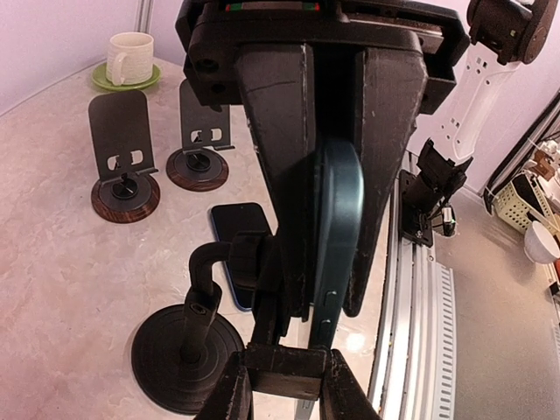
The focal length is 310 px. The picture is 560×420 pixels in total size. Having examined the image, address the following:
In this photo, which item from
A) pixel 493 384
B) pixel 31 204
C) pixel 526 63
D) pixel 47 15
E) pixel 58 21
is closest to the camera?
pixel 526 63

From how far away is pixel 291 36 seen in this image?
76mm

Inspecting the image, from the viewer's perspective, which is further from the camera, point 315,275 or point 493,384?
point 493,384

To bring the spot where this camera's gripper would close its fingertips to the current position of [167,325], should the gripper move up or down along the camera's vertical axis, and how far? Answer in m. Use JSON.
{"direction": "down", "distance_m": 0.062}

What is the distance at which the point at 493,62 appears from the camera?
0.286m

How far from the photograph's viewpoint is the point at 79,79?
51.5 centimetres

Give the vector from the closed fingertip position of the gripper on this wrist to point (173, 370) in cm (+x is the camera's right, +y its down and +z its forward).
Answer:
(-10.2, 9.9, 15.7)

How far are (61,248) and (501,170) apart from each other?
89.3 centimetres

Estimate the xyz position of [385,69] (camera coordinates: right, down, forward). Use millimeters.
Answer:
(28, -38, 75)

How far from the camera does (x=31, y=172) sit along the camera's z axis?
1.103ft

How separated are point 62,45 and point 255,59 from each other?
26.41 inches

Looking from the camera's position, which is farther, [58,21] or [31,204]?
[58,21]

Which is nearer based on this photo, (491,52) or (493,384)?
(491,52)

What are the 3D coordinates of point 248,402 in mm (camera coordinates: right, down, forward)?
(-9, 53, 73)

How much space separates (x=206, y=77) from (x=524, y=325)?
25.86 inches

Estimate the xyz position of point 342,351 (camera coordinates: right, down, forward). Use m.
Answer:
(0.070, 0.160, 0.322)

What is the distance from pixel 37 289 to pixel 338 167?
0.340m

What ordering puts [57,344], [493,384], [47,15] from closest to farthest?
1. [57,344]
2. [493,384]
3. [47,15]

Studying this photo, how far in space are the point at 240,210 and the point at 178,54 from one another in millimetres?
554

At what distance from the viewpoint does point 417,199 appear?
52.3 cm

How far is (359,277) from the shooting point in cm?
8.4

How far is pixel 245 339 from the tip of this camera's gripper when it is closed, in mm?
226

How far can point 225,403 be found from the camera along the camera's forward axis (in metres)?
0.061

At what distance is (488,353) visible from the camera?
0.371 meters

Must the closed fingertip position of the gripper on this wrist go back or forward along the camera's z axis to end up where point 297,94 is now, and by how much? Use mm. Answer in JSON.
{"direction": "back", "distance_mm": 18}

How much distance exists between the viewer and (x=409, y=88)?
7.5cm

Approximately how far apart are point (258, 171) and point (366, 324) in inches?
10.97
